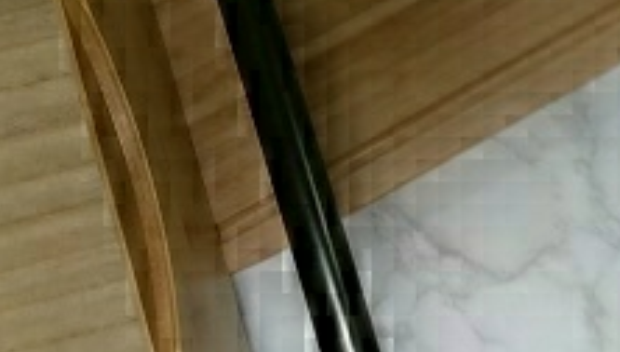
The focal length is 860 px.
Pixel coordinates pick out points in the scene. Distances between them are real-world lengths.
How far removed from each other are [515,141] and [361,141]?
0.232 feet

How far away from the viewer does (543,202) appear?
1.271 ft

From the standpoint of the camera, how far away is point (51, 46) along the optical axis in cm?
40.6

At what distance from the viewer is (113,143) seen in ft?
1.03

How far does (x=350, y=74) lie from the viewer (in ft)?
1.29

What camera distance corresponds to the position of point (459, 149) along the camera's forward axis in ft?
1.28

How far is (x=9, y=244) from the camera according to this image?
15.92 inches

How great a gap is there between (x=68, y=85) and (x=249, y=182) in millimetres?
95

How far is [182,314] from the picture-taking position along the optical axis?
0.31 metres

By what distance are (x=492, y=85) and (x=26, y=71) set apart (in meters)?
0.21

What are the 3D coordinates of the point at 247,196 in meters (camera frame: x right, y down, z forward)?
(-0.028, 0.009, 0.397)

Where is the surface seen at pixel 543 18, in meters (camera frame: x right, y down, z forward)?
(0.106, -0.072, 0.383)

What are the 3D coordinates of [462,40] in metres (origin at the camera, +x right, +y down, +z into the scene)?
(0.070, -0.062, 0.388)

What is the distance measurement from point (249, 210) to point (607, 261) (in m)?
0.16

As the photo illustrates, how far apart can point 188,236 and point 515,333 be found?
0.15 metres

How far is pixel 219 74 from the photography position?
400 millimetres

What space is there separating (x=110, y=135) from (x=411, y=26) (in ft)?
0.49

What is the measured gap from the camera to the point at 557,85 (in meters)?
0.38
